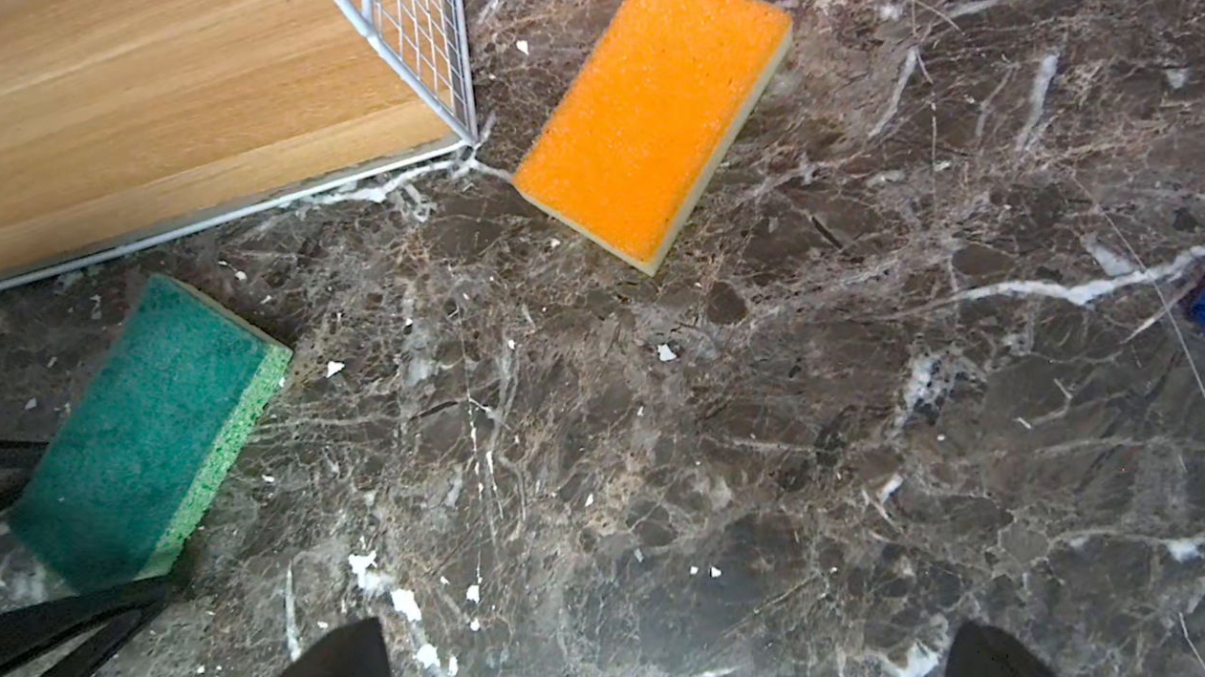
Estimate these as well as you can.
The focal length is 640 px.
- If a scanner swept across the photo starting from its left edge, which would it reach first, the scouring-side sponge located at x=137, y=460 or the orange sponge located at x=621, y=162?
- The scouring-side sponge
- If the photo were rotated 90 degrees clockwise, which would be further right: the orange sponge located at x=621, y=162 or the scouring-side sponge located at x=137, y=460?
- The orange sponge
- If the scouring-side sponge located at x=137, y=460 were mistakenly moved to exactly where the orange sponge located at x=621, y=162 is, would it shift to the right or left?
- Right
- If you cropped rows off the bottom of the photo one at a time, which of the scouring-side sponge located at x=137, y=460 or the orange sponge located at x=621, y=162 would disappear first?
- The scouring-side sponge
